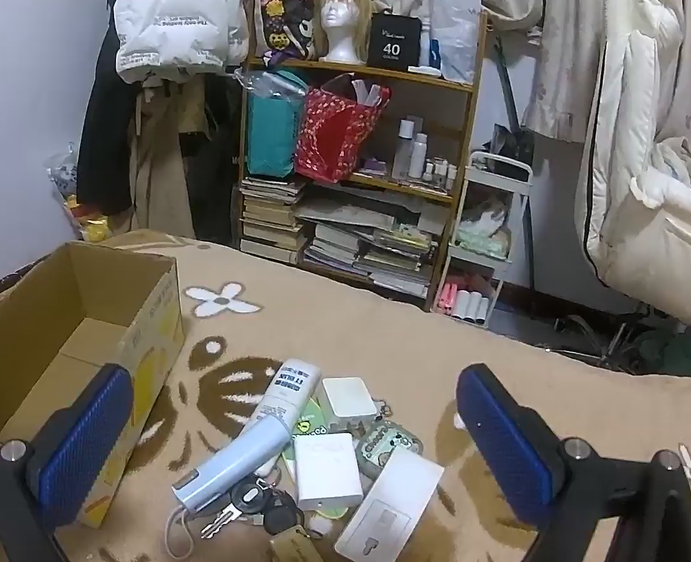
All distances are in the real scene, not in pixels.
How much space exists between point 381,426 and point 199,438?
17.0 cm

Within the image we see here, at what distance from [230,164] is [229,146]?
0.219ft

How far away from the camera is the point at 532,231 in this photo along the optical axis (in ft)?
4.25

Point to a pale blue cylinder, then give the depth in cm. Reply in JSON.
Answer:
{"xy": [231, 463], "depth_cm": 27.3}

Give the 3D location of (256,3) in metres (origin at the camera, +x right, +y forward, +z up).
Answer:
(-0.235, 0.881, 0.801)

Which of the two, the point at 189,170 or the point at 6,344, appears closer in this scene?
the point at 6,344

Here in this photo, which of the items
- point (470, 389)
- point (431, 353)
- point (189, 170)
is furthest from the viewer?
point (189, 170)

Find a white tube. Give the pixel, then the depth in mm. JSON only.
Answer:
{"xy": [287, 394], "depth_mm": 361}

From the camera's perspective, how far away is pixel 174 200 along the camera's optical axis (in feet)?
3.82

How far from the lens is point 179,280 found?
1.748 feet

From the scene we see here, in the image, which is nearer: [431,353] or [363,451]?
[363,451]

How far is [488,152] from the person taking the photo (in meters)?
1.03

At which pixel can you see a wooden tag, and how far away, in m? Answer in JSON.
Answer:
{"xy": [300, 559], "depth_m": 0.237}

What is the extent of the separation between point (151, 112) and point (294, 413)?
3.436ft

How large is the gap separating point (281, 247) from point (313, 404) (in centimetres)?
94.3

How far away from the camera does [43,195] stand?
1006mm

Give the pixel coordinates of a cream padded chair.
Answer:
[671,191]

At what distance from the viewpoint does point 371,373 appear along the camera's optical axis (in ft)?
1.44

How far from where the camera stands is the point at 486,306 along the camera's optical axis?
3.974 feet

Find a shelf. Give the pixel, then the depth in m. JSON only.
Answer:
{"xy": [359, 178], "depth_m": 1.119}

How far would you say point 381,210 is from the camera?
1227 millimetres

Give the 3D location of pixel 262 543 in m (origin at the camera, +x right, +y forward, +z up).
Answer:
(-0.057, 0.246, -0.207)

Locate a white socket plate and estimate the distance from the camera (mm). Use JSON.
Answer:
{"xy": [390, 509], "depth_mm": 269}
